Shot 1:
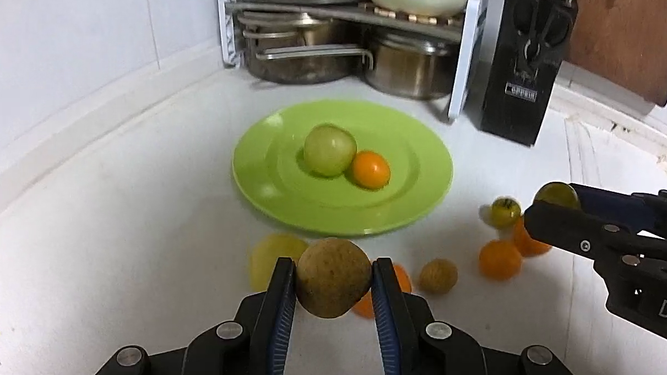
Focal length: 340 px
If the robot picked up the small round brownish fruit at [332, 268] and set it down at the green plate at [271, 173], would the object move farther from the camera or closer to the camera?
farther
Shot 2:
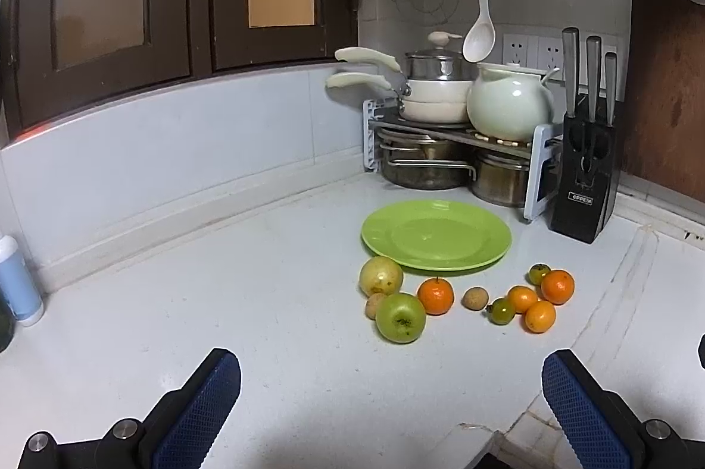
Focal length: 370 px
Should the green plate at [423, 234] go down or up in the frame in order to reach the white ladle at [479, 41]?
up
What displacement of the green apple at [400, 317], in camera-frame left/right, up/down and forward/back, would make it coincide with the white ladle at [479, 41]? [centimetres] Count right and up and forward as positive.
+16.2, +46.7, +27.0
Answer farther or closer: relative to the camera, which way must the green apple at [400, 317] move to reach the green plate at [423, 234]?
farther
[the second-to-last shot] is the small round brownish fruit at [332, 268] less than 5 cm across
yes
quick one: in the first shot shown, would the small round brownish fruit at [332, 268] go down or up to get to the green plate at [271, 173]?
up
